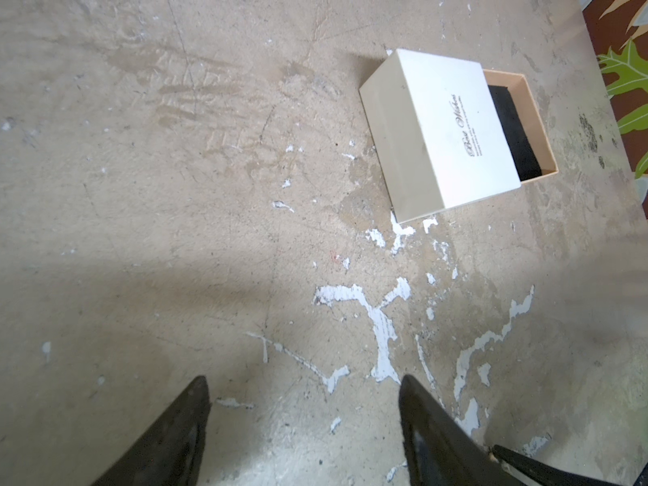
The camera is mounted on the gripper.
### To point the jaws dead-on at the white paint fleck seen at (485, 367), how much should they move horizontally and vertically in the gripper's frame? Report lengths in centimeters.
Right by 12.8 cm and down by 7.8 cm.

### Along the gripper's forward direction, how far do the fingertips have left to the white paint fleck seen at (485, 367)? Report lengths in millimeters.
74 mm.

